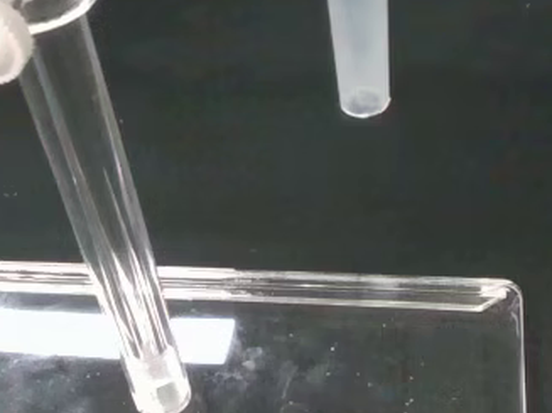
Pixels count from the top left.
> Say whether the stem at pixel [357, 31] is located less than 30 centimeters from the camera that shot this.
Yes.
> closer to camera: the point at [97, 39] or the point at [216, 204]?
The point at [216, 204].
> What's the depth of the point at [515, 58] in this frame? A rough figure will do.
Roughly 38 centimeters.
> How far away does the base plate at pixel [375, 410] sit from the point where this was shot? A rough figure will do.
Roughly 28 centimeters.
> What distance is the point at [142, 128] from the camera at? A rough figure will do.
Roughly 38 centimeters.
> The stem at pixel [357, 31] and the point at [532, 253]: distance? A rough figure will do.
Roughly 15 centimeters.
